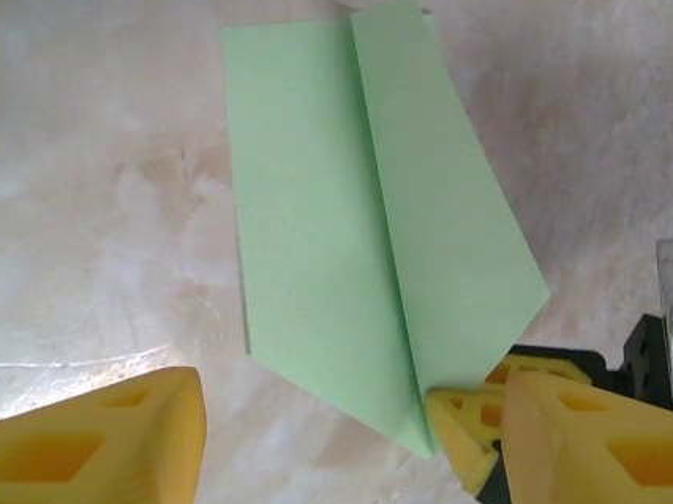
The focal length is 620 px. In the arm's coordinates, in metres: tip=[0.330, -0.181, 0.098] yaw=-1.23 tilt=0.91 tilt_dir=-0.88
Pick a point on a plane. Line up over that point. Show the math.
Plane: pixel (367, 209)
Where the gripper would land: (81, 277)
Error right in the image ~ 0.106 m
Error up in the image ~ -0.001 m
Image right, in the arm's axes = (cos(yaw), sin(yaw)) = (cos(-1.23), sin(-1.23)) = (0.334, -0.942)
Image up, in the arm's axes = (-sin(yaw), cos(yaw)) = (0.942, 0.334)
Move = error right * image right + error up * image up = 0.106 * (0.334, -0.942) + (-0.001) * (0.942, 0.334) = (0.034, -0.100) m
Goal = tip + move = (0.330, -0.181) + (0.034, -0.100) = (0.364, -0.281) m
Distance to move = sqrt(0.034**2 + (-0.100)**2) = 0.106 m
Lined up before the move (within 0.02 m)? 0.106 >= 0.02, so no
